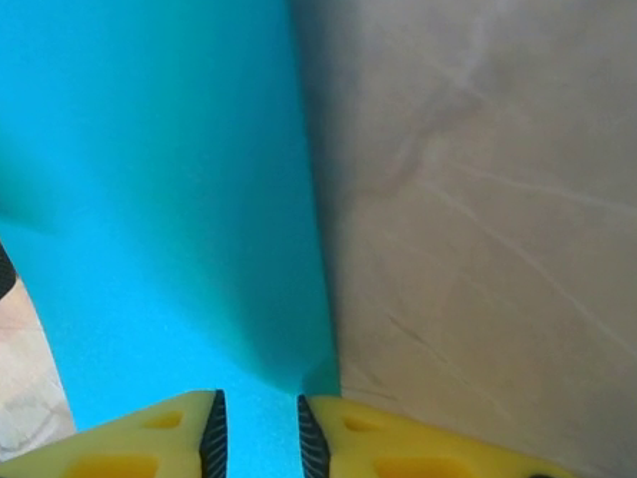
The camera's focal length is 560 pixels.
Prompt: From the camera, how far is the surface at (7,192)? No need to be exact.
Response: 0.12 m

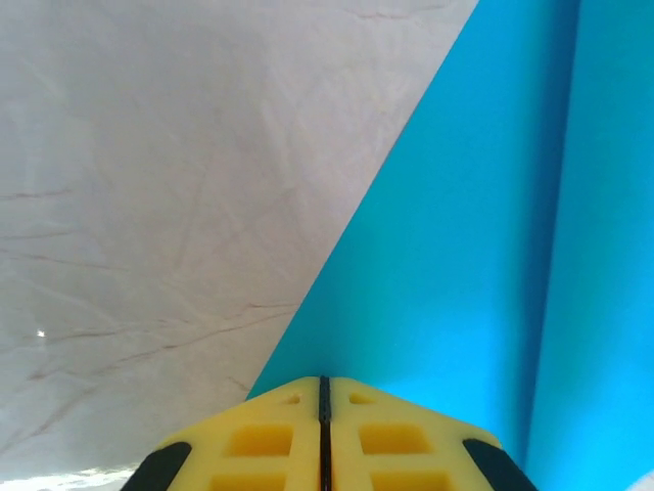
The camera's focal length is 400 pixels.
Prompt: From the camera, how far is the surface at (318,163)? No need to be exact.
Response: 0.07 m

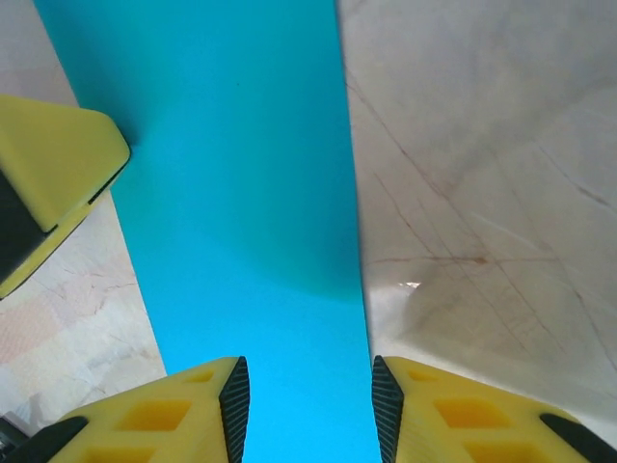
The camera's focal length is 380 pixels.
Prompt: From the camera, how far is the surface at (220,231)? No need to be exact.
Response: 0.12 m

